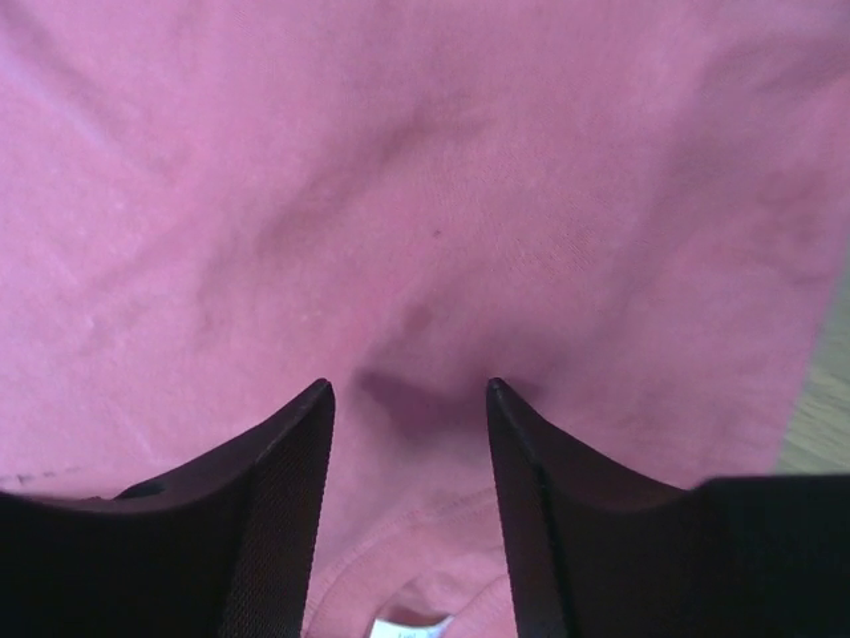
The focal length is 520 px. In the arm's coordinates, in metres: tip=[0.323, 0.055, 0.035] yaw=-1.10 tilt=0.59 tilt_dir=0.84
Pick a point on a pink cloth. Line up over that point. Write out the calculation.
Pink cloth: pixel (579, 200)
Where the gripper would land: (427, 358)
Error right in the image ≈ 0.044 m
Error up in the image ≈ 0.052 m
Image right, in the arm's axes = (cos(yaw), sin(yaw)) = (cos(-1.10), sin(-1.10)) = (0.454, -0.891)
Image up, in the arm's axes = (-sin(yaw), cos(yaw)) = (0.891, 0.454)
Move = error right · image right + error up · image up = 0.044 · (0.454, -0.891) + 0.052 · (0.891, 0.454) = (0.066, -0.016) m
New position = tip + move = (0.323, 0.055) + (0.066, -0.016) = (0.389, 0.039) m
Distance to move = √(0.066² + (-0.016)²) = 0.068 m
Lined up before moving (within 0.02 m)? 0.068 ≥ 0.02, so no
